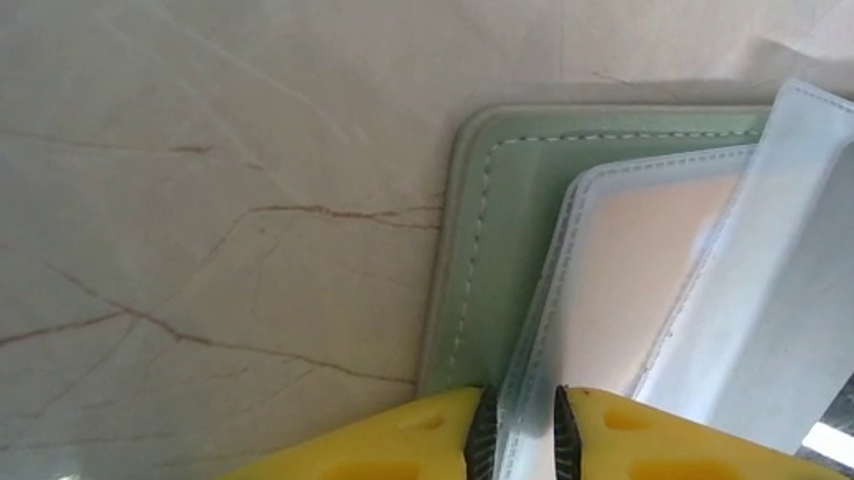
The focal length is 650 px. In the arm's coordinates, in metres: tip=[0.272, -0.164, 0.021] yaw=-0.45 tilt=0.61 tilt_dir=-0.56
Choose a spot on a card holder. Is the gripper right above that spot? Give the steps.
Card holder: at (497, 207)
Going straight down, the gripper lands at: (512, 407)
Offset right in the picture: about -0.001 m
Offset up in the picture: about 0.034 m
Picture right, in the arm's axes = (cos(yaw), sin(yaw)) = (cos(-0.45), sin(-0.45)) = (0.900, -0.435)
Picture up, in the arm's axes = (-sin(yaw), cos(yaw)) = (0.435, 0.900)
Move = offset right * picture right + offset up * picture up = -0.001 * (0.900, -0.435) + 0.034 * (0.435, 0.900) = (0.014, 0.031) m
New position = tip + move = (0.272, -0.164) + (0.014, 0.031) = (0.286, -0.133) m
Distance to move = sqrt(0.014^2 + 0.031^2) = 0.034 m
Lined up (within 0.02 m)? 0.034 >= 0.02, so no
